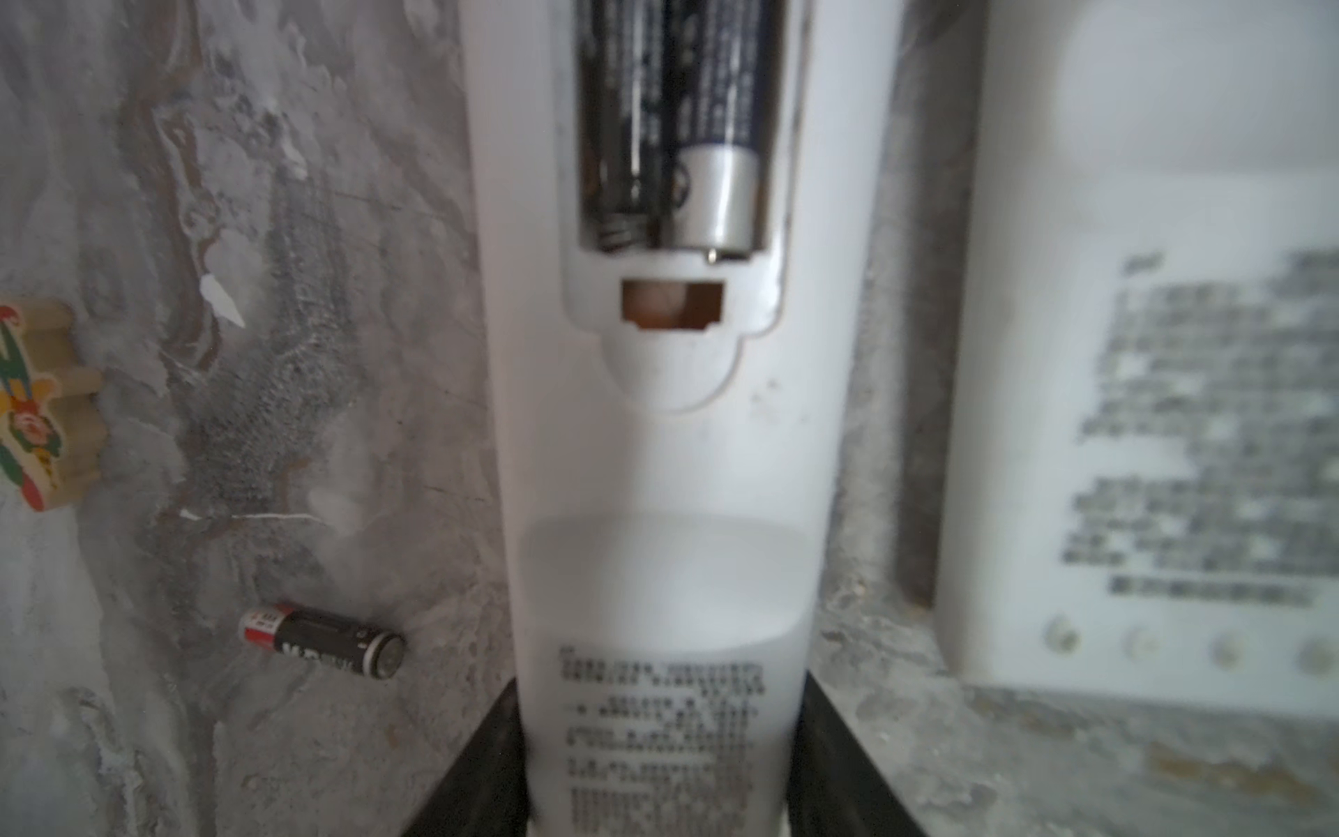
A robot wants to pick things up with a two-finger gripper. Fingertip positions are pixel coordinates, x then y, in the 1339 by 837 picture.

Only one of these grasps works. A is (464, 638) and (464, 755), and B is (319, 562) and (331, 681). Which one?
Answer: B

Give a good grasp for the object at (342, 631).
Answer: [[324, 574], [338, 674]]

